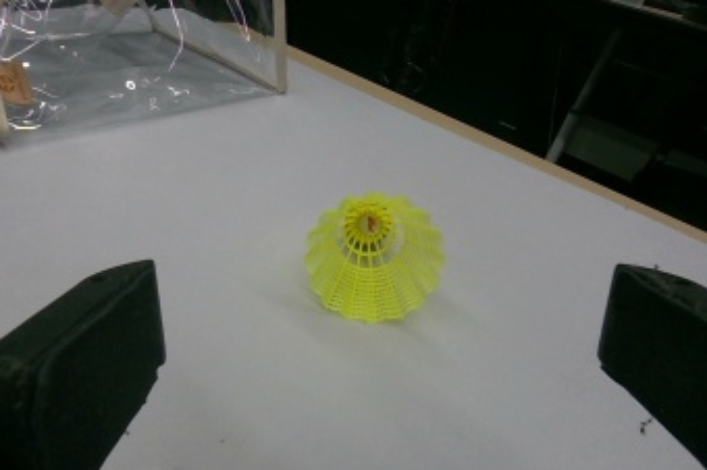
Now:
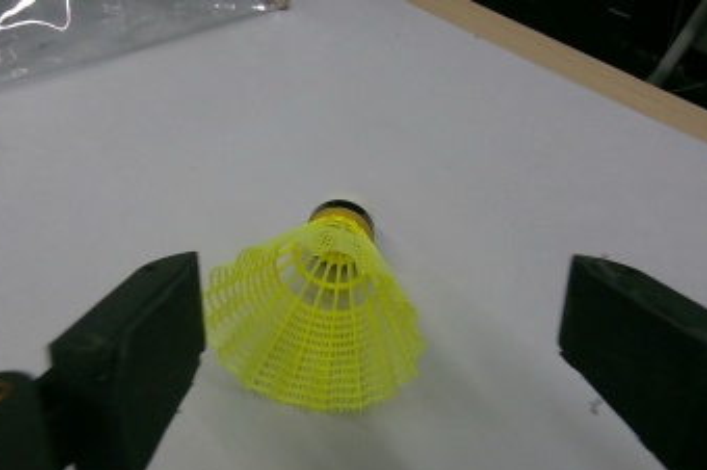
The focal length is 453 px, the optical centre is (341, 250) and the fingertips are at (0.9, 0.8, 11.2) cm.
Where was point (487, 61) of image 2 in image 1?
[436, 135]
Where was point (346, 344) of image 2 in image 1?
[383, 285]
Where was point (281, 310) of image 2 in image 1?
[339, 264]
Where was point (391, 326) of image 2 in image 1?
[417, 263]
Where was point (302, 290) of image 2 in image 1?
[348, 255]
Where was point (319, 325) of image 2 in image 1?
[362, 276]
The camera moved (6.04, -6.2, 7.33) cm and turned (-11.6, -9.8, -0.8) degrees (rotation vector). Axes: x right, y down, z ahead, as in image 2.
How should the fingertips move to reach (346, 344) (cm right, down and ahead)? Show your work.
In image 1: (383, 285)
Lens distortion: small
Corrected for the turn = (383, 285) rotated by (11.6, 9.8, 0.8) degrees = (464, 194)
Disparity in y = 194 - 344 = -150 px
Pixels from centre = 194 - 250 = -56 px
Depth = (focal length × move down - pixels from centre × move ahead) / disparity = (453 × (-6.2) - (-56) × 7.33) / (-150) = (-2808.6 - (-410.48)) / (-150) = -2398.12 / (-150) = 16.0 cm
Right of the camera = (x - centre x) × depth / focal length = (346 - 341) × 16.0 / 453 = 0.2 cm
Down from the camera = (y - centre y) × depth / focal length = (344 - 250) × 16.0 / 453 = 3.3 cm
Offset = (right, down, depth) - fingertips = (0.2, 3.3, 16.0) - (0.9, 0.8, 11.2) = (-0.7, 2.5, 4.8) cm
Between the fingers? no
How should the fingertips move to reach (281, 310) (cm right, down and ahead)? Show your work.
In image 1: (339, 264)
Lens distortion: small
Corrected for the turn = (339, 264) rotated by (11.6, 9.8, 0.8) degrees = (418, 171)
Disparity in y = 171 - 310 = -139 px
Pixels from centre = 171 - 250 = -79 px
Depth = (focal length × move down - pixels from centre × move ahead) / disparity = (453 × (-6.2) - (-79) × 7.33) / (-139) = (-2808.6 - (-579.07)) / (-139) = -2229.53 / (-139) = 16.0 cm
Right of the camera = (x - centre x) × depth / focal length = (281 - 341) × 16.0 / 453 = -2.1 cm
Down from the camera = (y - centre y) × depth / focal length = (310 - 250) × 16.0 / 453 = 2.1 cm
Offset = (right, down, depth) - fingertips = (-2.1, 2.1, 16.0) - (0.9, 0.8, 11.2) = (-3.0, 1.3, 4.8) cm
Between the fingers? no
